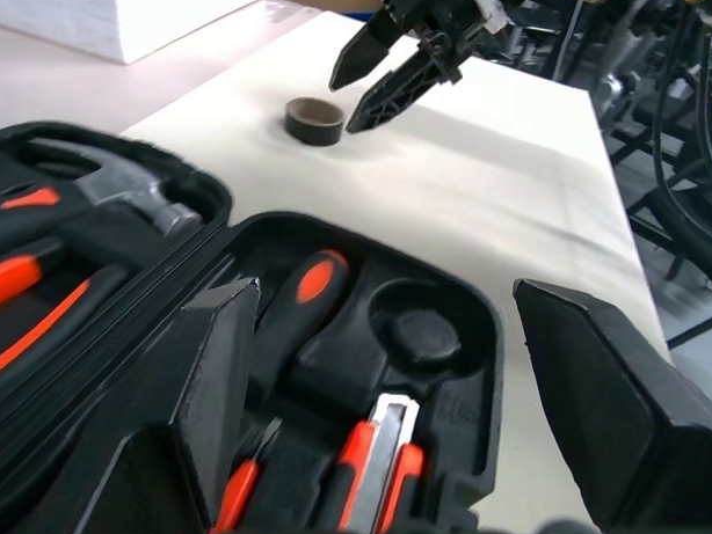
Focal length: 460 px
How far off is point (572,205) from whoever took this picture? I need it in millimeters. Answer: I'd say 379 mm.
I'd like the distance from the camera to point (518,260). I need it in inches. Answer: I'd estimate 12 in.
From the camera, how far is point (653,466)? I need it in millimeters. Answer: The depth is 61 mm.
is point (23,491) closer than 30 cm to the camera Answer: yes
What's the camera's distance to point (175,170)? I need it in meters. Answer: Roughly 0.25 m from the viewpoint.
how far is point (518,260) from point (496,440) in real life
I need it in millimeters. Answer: Roughly 166 mm in a straight line.
